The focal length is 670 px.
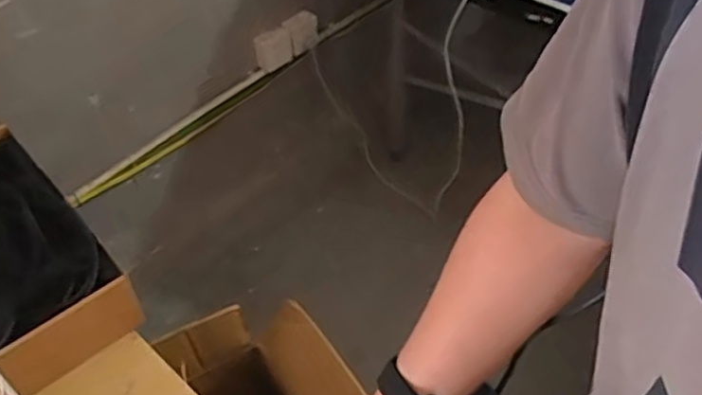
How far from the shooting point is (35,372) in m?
0.678

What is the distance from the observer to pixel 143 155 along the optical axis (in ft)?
5.184

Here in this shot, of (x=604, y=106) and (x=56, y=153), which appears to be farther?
(x=56, y=153)

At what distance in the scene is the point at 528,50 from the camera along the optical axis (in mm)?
2052

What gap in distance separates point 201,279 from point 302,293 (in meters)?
0.306

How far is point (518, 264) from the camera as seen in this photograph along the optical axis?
46.4cm

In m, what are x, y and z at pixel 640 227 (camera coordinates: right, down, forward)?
(0.141, 0.015, 0.328)

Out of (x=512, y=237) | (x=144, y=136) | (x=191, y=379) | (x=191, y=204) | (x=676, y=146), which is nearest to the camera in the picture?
(x=676, y=146)

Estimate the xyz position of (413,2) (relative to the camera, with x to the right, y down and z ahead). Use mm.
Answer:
(161, -505, 1744)

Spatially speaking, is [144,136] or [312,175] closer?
[144,136]

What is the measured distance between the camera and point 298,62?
5.926ft

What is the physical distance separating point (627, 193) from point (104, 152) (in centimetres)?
135.7

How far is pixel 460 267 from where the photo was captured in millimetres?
477

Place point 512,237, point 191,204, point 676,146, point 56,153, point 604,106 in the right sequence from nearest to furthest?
point 676,146 → point 604,106 → point 512,237 → point 56,153 → point 191,204

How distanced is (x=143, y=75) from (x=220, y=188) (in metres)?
0.444

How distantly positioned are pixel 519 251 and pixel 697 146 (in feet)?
0.625

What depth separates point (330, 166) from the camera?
2.126m

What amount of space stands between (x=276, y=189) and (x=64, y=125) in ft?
2.422

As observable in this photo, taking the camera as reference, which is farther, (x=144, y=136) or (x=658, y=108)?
(x=144, y=136)

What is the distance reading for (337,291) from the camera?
1.618 meters

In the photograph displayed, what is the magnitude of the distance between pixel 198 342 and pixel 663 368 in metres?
0.781

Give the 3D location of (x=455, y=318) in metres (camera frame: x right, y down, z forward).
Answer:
(0.074, 0.086, 0.473)

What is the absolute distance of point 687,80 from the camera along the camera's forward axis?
0.284 meters
